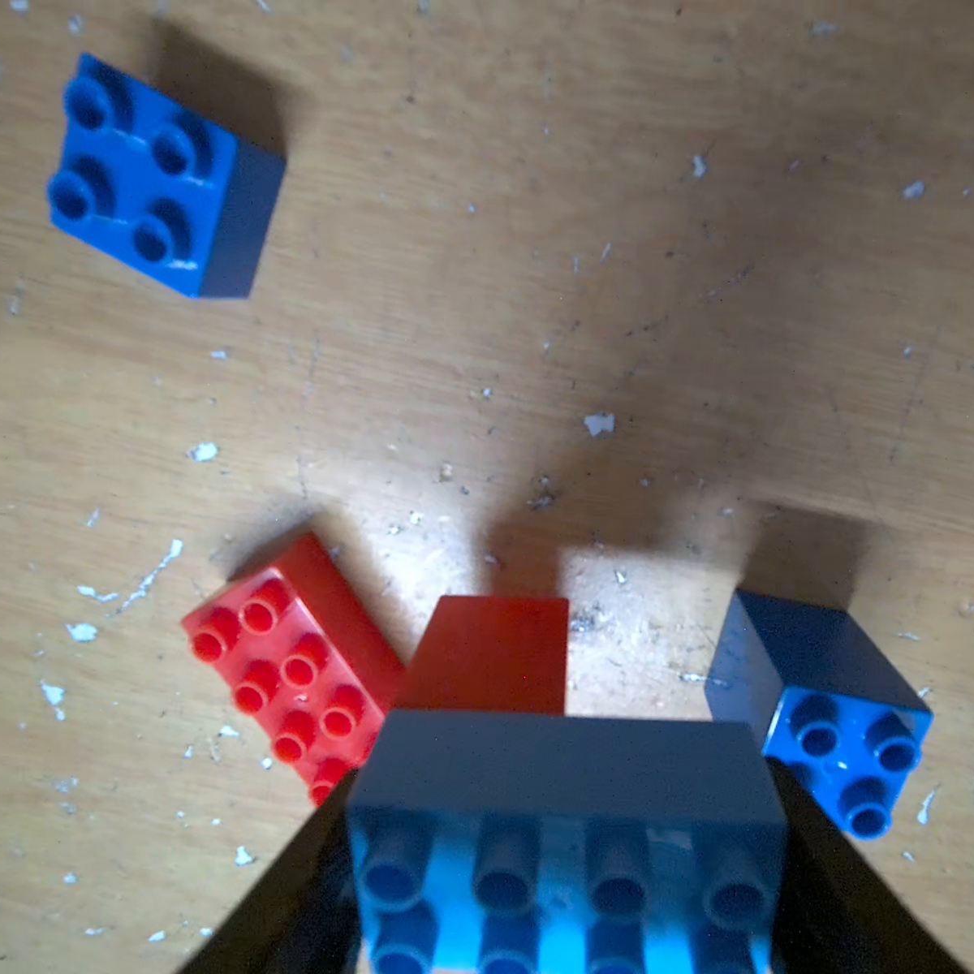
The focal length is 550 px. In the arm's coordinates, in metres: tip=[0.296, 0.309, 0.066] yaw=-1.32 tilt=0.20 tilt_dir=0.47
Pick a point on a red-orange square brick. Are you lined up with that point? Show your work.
Red-orange square brick: pixel (288, 637)
Where the gripper would land: (546, 795)
Error right in the picture ≈ -0.066 m
Error up in the picture ≈ 0.003 m
Picture right, in the arm's axes = (cos(yaw), sin(yaw)) = (cos(-1.32), sin(-1.32)) = (0.248, -0.969)
Picture up, in the arm's axes = (-sin(yaw), cos(yaw)) = (0.969, 0.248)
Move = error right × picture right + error up × picture up = -0.066 × (0.248, -0.969) + 0.003 × (0.969, 0.248) = (-0.013, 0.065) m
Goal = tip + move = (0.296, 0.309) + (-0.013, 0.065) = (0.283, 0.374) m
Distance to move = √((-0.013)² + 0.065²) = 0.066 m
Lined up (within 0.02 m)? 0.066 ≥ 0.02, so no
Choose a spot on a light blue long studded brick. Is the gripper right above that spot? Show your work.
Light blue long studded brick: pixel (559, 843)
Where the gripper would land: (546, 795)
Error right in the picture ≈ 0.003 m
Error up in the picture ≈ 0.014 m (measured in the arm's xy plane; from this camera angle, the point appears below the landing spot)
Picture right, in the arm's axes = (cos(yaw), sin(yaw)) = (cos(-1.32), sin(-1.32)) = (0.248, -0.969)
Picture up, in the arm's axes = (-sin(yaw), cos(yaw)) = (0.969, 0.248)
Move = error right × picture right + error up × picture up = 0.003 × (0.248, -0.969) + 0.014 × (0.969, 0.248) = (0.014, 0.001) m
Goal = tip + move = (0.296, 0.309) + (0.014, 0.001) = (0.310, 0.310) m
Distance to move = √(0.014² + 0.001²) = 0.014 m
Lined up (within 0.02 m)? 0.014 < 0.02, so yes
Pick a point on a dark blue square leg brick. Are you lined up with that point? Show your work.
Dark blue square leg brick: pixel (164, 191)
Where the gripper would land: (546, 795)
Error right in the picture ≈ -0.079 m
Error up in the picture ≈ 0.097 m
Picture right, in the arm's axes = (cos(yaw), sin(yaw)) = (cos(-1.32), sin(-1.32)) = (0.248, -0.969)
Picture up, in the arm's axes = (-sin(yaw), cos(yaw)) = (0.969, 0.248)
Move = error right × picture right + error up × picture up = -0.079 × (0.248, -0.969) + 0.097 × (0.969, 0.248) = (0.074, 0.101) m
Goal = tip + move = (0.296, 0.309) + (0.074, 0.101) = (0.370, 0.410) m
Distance to move = √(0.074² + 0.101²) = 0.125 m
Lined up (within 0.02 m)? 0.125 ≥ 0.02, so no
